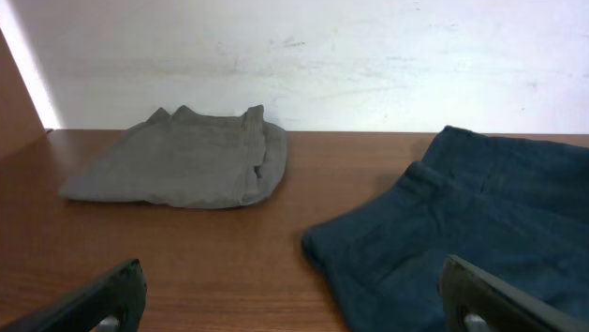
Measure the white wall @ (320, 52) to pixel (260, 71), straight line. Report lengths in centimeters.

Around 11.7 centimetres

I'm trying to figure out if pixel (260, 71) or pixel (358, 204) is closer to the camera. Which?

Pixel (358, 204)

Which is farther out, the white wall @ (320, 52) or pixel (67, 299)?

The white wall @ (320, 52)

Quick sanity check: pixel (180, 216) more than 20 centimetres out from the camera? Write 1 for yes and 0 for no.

1

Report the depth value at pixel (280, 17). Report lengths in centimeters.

Around 53.0 centimetres

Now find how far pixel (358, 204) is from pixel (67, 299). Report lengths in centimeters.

Around 36.9 centimetres

